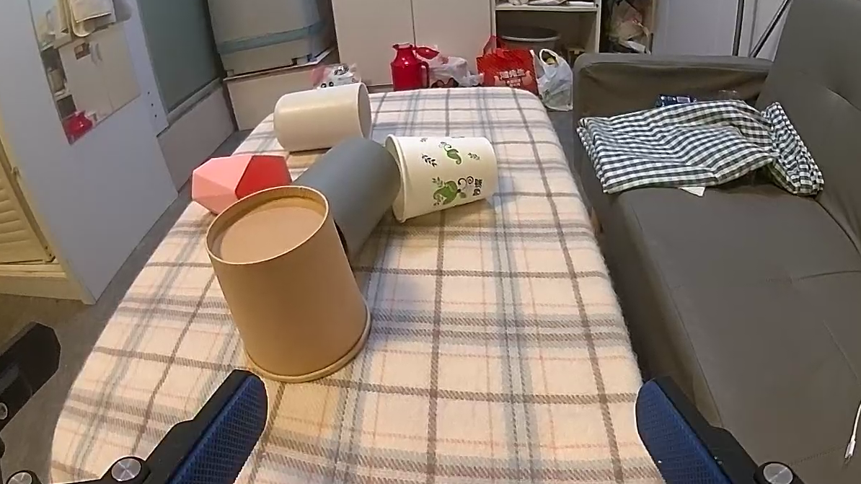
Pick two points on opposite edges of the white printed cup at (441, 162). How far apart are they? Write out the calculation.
Real size ≈ 5.8 cm
Edge pixels: (439, 136), (447, 209)
Size in the image = sqrt((447 - 439)^2 + (209 - 136)^2) = 73 px
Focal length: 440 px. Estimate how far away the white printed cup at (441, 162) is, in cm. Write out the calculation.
Depth = focal length * real size / size in the image = 440 * 5.8 / 73 = 35.0 cm
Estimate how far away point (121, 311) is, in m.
0.29
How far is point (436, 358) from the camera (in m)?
0.26
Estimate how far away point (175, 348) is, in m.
0.26
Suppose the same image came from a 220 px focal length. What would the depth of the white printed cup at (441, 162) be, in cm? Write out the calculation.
Depth = focal length * real size / size in the image = 220 * 5.8 / 73 = 17.5 cm
